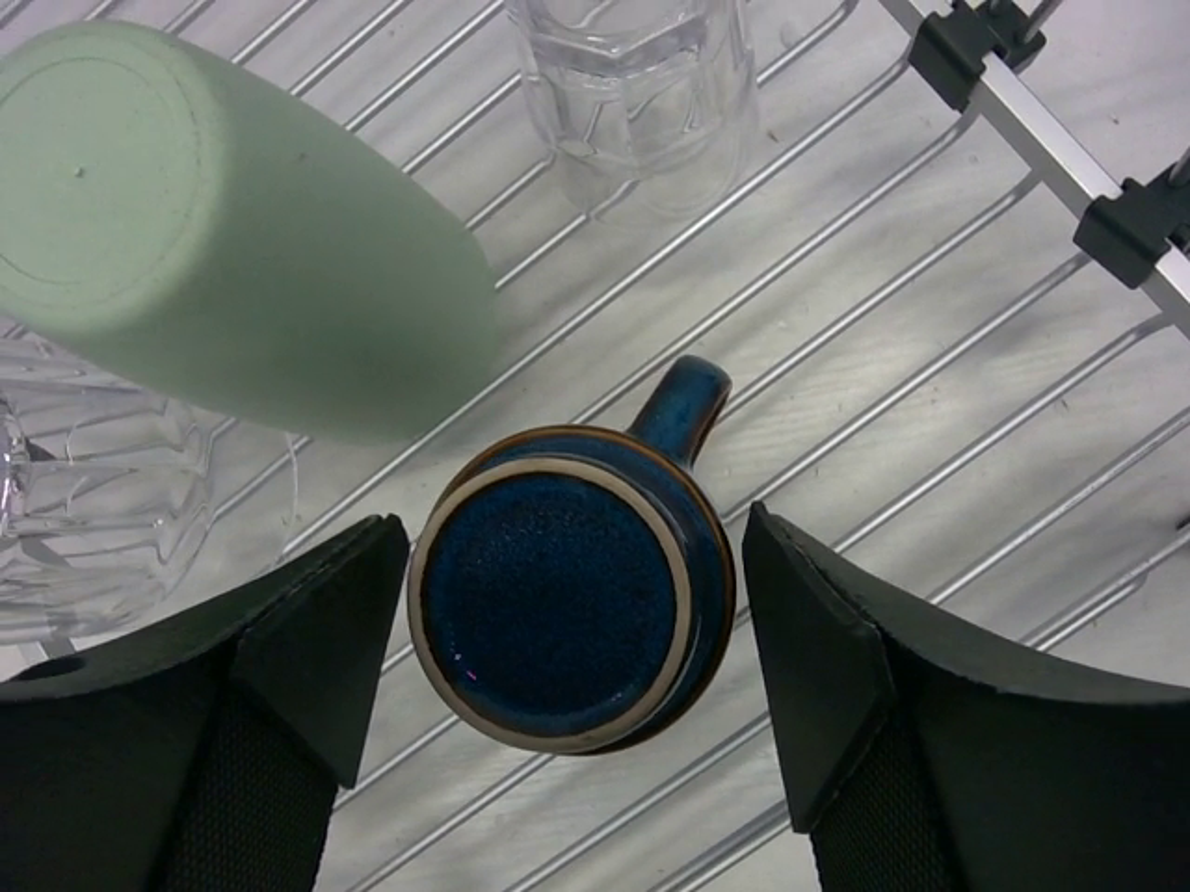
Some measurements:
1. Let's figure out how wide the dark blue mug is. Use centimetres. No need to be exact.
6
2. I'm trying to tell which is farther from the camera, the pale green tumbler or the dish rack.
dish rack
